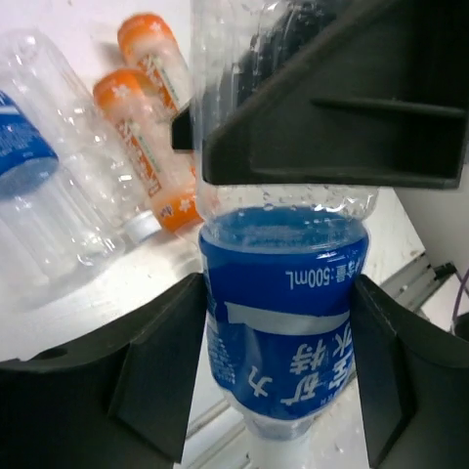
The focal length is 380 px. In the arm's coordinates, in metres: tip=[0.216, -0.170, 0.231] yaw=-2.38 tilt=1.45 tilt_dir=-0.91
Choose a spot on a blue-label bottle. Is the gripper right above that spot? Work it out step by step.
Blue-label bottle: pixel (281, 322)
Going straight down, the gripper lands at: (276, 281)
Gap right in the image ≈ -0.005 m
Gap up in the image ≈ -0.020 m
Image right, in the arm's axes = (cos(yaw), sin(yaw)) = (cos(-2.38), sin(-2.38)) = (-0.724, -0.690)
Image up, in the arm's axes = (-sin(yaw), cos(yaw)) = (0.690, -0.724)
Move = gap right × image right + gap up × image up = -0.005 × (-0.724, -0.690) + (-0.020) × (0.690, -0.724) = (-0.010, 0.018) m
New position = tip + move = (0.216, -0.170) + (-0.010, 0.018) = (0.206, -0.152) m
Length of the move = √((-0.010)² + 0.018²) = 0.021 m
Lined up (within 0.02 m)? 0.021 ≥ 0.02, so no
